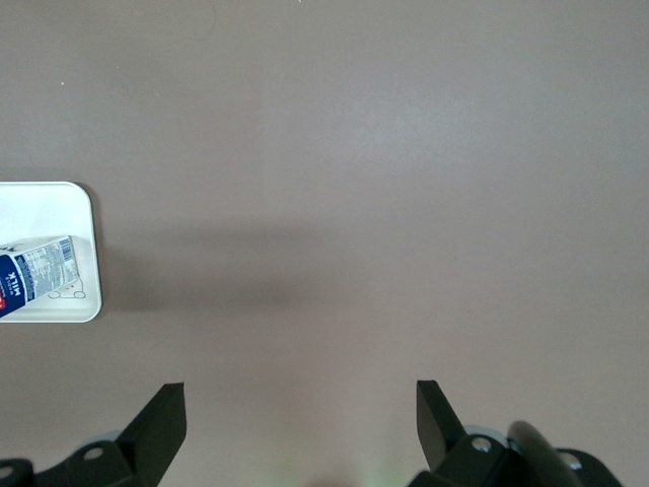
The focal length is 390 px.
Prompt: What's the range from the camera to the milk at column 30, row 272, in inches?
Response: 20.1 in.

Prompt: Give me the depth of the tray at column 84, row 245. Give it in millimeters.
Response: 599 mm.

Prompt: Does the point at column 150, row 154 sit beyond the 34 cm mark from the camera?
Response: Yep.

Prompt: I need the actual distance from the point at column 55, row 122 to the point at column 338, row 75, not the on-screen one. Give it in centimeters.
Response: 42.1 cm.

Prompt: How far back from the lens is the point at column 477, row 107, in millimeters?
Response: 556 mm.

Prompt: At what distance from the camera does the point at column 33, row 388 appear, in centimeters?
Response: 65.4 cm.

